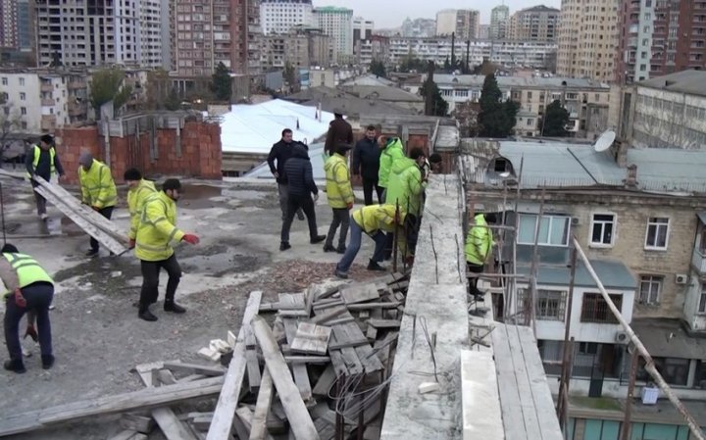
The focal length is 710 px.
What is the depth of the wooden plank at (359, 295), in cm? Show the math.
Edges: (340, 296), (378, 290)
True span ≈ 34.9 cm
Span in pixels = √((378 − 340)² + (296 − 290)²) = 38 px
Distance from the camera = focal length × true span / span in pixels = 710 × 34.9 / 38 = 652.1 cm
